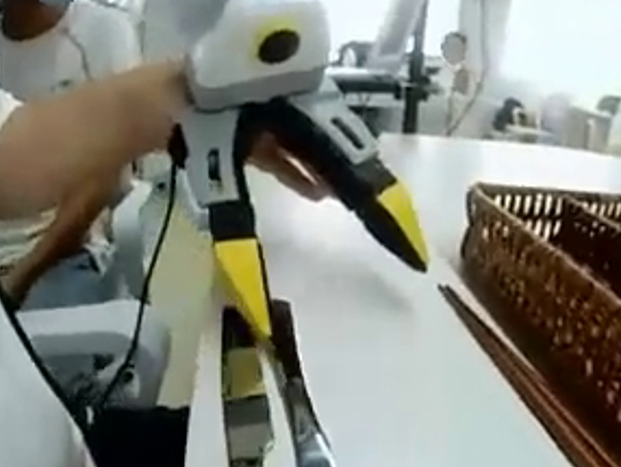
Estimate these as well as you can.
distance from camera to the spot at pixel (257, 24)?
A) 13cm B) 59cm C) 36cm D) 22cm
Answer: D
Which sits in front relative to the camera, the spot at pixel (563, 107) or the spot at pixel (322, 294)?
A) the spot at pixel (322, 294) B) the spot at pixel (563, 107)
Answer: A
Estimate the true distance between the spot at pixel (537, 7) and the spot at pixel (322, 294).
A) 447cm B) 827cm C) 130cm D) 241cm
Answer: A
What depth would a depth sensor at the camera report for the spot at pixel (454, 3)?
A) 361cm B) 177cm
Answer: A
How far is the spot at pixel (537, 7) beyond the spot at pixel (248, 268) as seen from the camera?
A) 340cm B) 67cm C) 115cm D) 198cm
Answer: A
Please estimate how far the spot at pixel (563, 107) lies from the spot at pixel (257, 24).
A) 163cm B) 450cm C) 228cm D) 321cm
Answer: B
